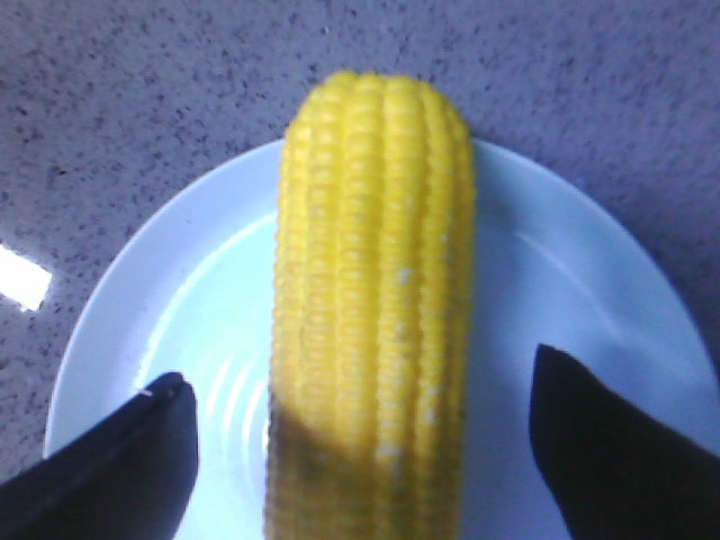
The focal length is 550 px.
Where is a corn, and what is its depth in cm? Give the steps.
Pixel: (376, 207)
Endpoints: (274, 304), (470, 312)
Apparent span = √((470 − 274)² + (312 − 304)²) = 196 px
Real span ≈ 4.6 cm
Depth = focal length × real span / apparent span = 550 × 4.6 / 196 = 12.9 cm
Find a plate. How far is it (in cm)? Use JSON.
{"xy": [181, 303], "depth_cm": 18.2}
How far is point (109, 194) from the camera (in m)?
0.204
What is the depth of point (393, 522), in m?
0.114
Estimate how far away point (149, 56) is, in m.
0.212
